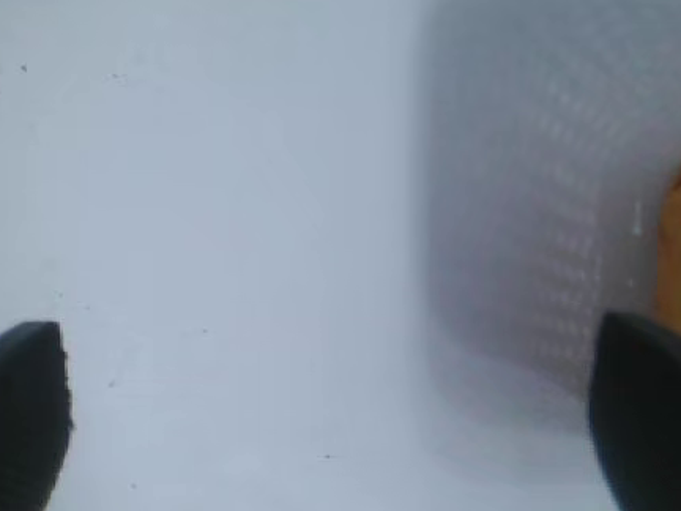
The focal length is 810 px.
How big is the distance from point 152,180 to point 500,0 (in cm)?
14.0

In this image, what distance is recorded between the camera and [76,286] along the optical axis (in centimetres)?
30.2

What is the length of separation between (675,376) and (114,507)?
0.271 m

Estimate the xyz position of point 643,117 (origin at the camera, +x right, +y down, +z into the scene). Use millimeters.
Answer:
(113, -51, 301)

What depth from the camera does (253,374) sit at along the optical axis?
31.6 cm

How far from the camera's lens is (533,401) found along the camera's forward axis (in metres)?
0.328

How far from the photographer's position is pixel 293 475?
327 millimetres

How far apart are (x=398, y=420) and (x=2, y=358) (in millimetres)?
236

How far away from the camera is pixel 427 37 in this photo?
0.941ft

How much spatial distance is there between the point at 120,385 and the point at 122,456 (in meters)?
0.029

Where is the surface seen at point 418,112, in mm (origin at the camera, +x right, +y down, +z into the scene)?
(28, -52, 294)

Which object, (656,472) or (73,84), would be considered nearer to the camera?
(656,472)

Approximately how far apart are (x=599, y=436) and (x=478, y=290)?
0.626 feet

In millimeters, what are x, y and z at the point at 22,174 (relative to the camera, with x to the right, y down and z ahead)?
(-113, -29, 289)

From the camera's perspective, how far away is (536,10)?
11.31 inches

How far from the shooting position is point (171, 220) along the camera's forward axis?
29.8 centimetres

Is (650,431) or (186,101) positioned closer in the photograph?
(650,431)

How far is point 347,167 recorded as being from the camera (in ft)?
0.977

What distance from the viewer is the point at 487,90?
29.4cm

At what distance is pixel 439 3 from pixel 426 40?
13 mm
